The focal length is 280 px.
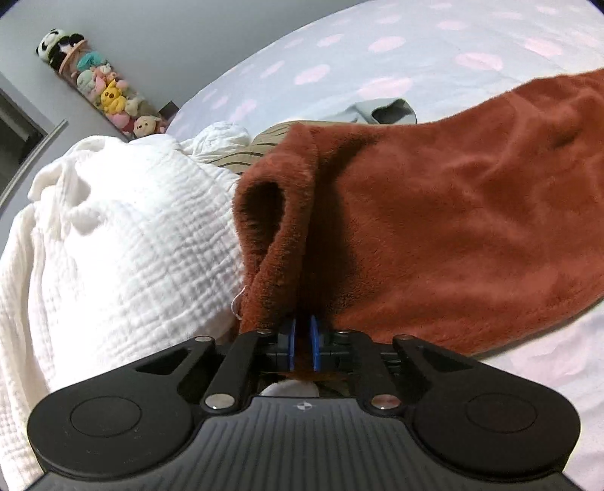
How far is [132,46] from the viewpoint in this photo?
1.01 meters

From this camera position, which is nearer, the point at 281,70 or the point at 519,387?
the point at 519,387

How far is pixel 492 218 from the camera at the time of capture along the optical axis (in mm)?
154

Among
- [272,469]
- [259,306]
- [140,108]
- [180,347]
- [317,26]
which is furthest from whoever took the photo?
[140,108]

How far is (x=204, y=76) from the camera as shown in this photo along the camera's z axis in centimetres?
126.0

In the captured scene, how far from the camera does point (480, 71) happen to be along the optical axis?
26.5 cm

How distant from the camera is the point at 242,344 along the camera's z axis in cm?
8.8

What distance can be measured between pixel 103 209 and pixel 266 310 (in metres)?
0.11

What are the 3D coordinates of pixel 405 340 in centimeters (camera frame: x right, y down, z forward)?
(3.5, 3.3, 8.8)

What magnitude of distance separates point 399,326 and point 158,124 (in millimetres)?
1662

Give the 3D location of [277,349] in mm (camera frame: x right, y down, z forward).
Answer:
(-10, 37, 95)

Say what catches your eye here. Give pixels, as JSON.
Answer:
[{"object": "striped garment", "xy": [261, 145]}]

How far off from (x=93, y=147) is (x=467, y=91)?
411 mm

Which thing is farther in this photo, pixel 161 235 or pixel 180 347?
pixel 161 235

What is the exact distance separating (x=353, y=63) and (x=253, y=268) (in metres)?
0.46

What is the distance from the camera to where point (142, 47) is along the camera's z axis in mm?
1032

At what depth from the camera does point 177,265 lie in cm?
11.3

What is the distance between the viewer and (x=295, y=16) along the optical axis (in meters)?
1.02
